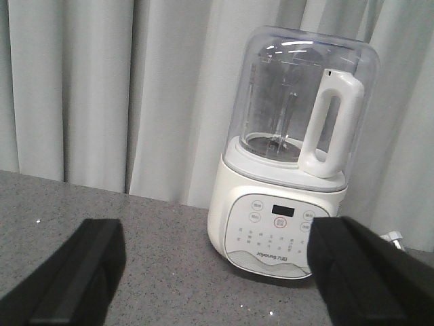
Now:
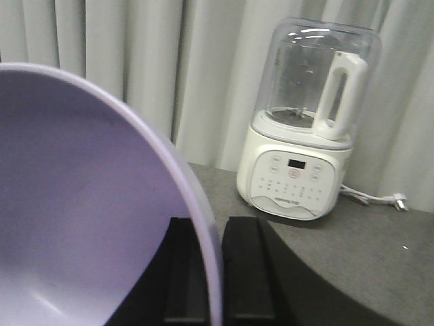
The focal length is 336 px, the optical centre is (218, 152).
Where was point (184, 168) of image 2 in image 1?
moved
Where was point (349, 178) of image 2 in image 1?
hidden
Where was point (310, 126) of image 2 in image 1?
[295, 160]
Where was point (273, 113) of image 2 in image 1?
[249, 141]
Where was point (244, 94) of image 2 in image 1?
[212, 119]
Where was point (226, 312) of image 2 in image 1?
on the gripper
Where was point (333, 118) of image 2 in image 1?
[324, 149]
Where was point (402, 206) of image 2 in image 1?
[399, 246]
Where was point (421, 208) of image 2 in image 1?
[419, 244]
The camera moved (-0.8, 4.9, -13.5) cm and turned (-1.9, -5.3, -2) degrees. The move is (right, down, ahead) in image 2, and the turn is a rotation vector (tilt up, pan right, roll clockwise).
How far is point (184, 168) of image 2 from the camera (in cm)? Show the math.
Match in image 1: it moved, so can't triangulate
Depth ≈ 9.2 cm
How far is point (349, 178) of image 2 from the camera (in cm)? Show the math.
Match in image 1: hidden, so can't triangulate
Depth ≈ 78.7 cm
